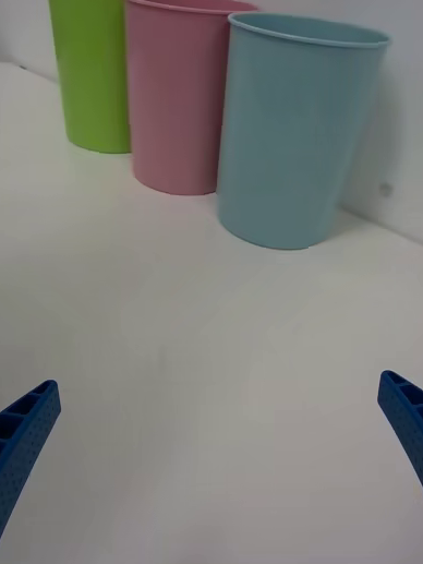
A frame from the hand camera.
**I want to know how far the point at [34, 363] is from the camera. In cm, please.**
approx. 34.2 centimeters

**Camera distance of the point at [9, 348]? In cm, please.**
approx. 35.1 centimeters

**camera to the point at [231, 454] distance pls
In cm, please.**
approx. 29.9 centimeters

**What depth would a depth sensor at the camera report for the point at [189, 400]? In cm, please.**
approx. 33.0 centimeters

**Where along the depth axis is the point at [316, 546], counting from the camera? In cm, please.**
approx. 25.8 centimeters

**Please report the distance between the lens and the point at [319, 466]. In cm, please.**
approx. 29.8 centimeters

